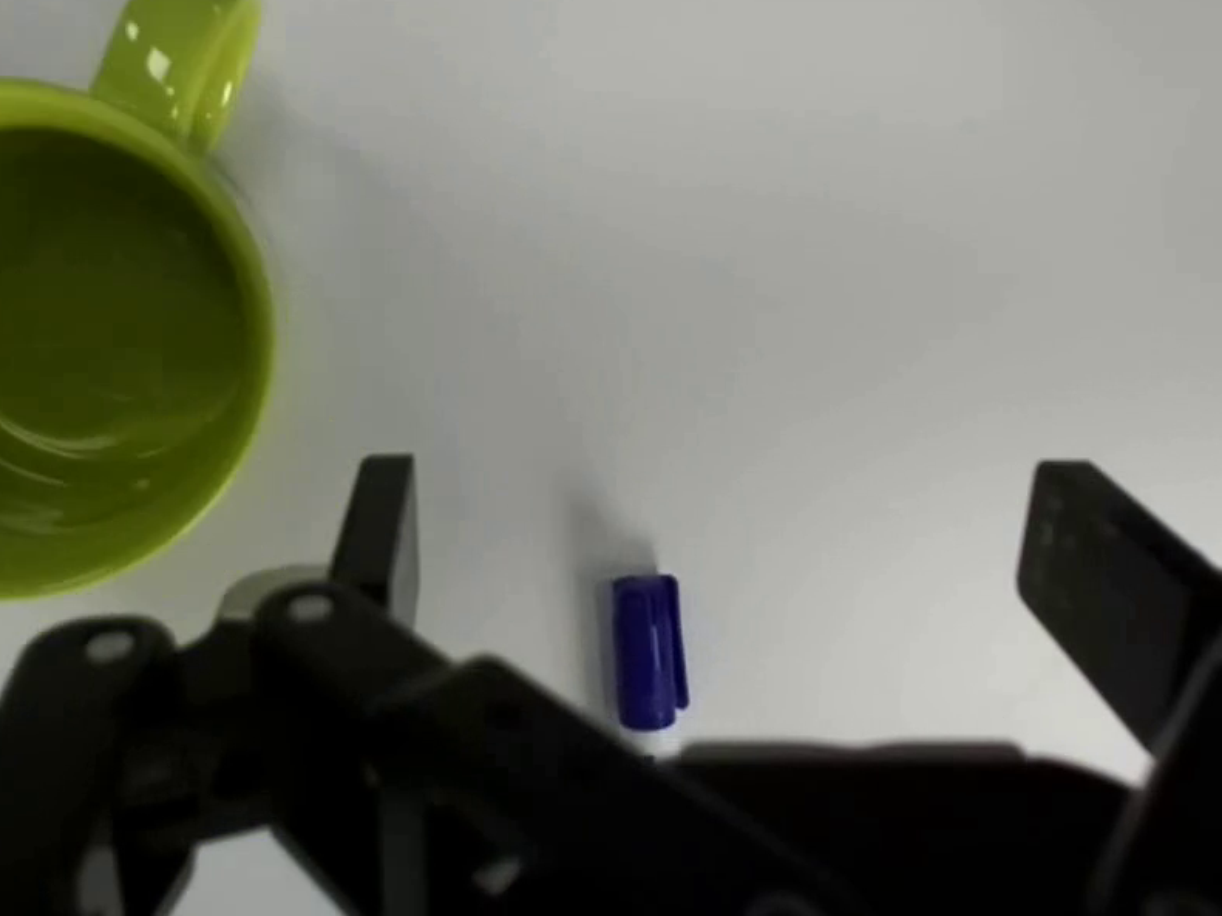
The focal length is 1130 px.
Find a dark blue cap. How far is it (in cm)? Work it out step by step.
Pixel: (649, 651)
Edges: (644, 577), (655, 729)
Size in the image = √((655 − 644)² + (729 − 577)²) = 152 px
Physical size ≈ 3.9 cm
Distance = focal length × physical size ÷ size in the image = 1130 × 3.9 ÷ 152 = 29.0 cm
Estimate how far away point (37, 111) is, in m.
0.184
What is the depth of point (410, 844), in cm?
9.7
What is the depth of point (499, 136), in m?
0.285
